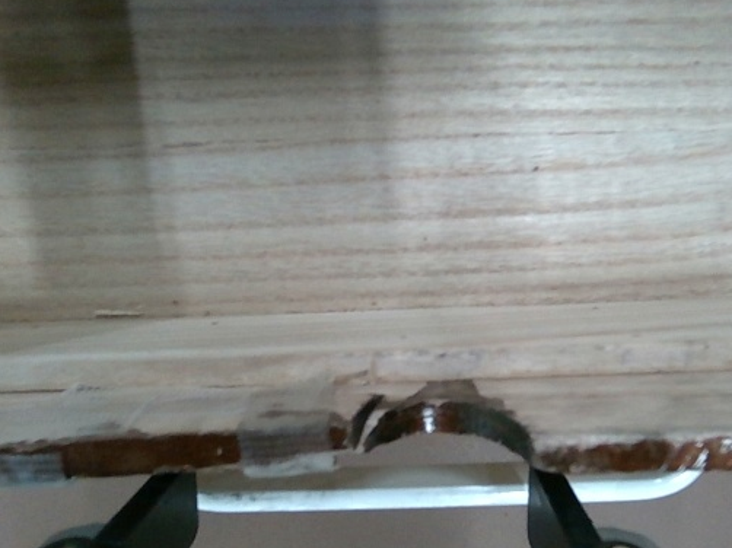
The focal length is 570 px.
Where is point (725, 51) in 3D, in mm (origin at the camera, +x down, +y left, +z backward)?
(-67, -108, -163)

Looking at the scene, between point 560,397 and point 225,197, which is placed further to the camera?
point 225,197

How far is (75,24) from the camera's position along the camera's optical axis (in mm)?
175

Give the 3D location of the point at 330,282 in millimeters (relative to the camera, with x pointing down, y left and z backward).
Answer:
(3, 11, -185)

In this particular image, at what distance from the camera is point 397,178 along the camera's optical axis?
0.18 meters

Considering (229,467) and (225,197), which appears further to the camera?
(225,197)

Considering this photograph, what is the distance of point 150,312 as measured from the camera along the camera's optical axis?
7.56 inches

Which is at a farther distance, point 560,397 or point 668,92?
point 668,92

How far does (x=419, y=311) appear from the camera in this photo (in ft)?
0.59

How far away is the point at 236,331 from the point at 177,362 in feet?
0.07

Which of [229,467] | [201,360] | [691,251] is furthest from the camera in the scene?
[691,251]

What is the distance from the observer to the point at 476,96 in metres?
0.17

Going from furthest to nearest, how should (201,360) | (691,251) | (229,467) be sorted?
(691,251) > (201,360) > (229,467)

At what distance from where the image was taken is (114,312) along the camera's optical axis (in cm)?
19.2

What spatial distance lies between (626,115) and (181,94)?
0.14 metres

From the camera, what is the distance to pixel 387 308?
185 mm

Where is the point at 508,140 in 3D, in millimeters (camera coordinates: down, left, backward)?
(-41, -44, -173)

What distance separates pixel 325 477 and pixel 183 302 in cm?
7.4

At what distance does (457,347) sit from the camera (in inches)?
5.92

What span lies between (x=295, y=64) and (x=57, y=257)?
0.10 meters

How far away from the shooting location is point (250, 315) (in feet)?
0.62

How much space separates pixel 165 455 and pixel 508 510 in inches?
8.91

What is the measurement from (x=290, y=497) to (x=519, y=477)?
6.8 centimetres
